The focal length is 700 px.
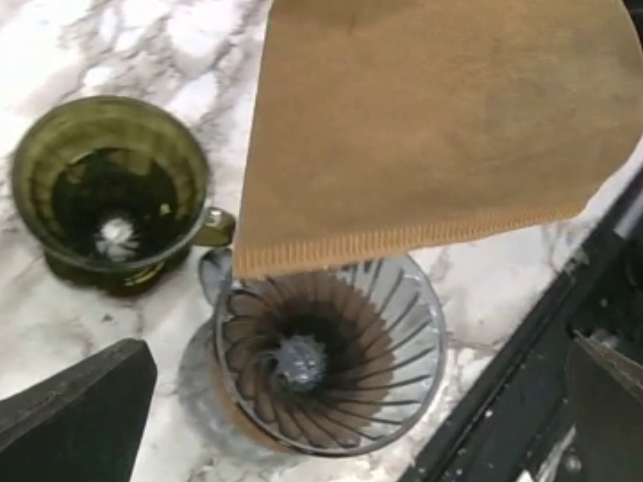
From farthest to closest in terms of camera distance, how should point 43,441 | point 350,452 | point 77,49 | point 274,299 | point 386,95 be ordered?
point 77,49
point 274,299
point 350,452
point 386,95
point 43,441

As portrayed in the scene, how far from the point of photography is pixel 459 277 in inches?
20.98

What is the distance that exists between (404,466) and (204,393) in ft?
0.472

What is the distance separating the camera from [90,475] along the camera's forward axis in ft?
0.398

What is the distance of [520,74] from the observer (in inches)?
5.78

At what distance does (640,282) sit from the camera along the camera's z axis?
0.553 metres

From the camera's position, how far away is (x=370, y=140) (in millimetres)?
152

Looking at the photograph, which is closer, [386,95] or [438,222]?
[386,95]

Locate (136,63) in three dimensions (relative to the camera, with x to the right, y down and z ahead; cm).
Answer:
(-13.2, -12.8, 52.5)

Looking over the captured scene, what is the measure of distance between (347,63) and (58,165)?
33.3cm

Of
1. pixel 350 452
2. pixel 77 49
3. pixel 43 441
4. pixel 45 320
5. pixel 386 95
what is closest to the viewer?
pixel 43 441

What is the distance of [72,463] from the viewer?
0.115m

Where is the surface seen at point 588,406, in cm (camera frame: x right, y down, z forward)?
(5.1, 3.2, 12.9)

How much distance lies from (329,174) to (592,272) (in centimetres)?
46.6

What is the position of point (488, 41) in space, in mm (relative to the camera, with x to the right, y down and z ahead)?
(34, -40, 139)

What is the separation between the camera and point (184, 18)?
54.9cm

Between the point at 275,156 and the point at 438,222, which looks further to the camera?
the point at 438,222

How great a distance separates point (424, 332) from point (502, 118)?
199 millimetres

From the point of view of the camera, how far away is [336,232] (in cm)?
17.8

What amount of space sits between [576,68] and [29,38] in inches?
17.92

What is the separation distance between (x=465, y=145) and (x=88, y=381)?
0.093 metres

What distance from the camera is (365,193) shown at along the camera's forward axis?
0.167 metres

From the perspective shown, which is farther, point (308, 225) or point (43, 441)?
point (308, 225)
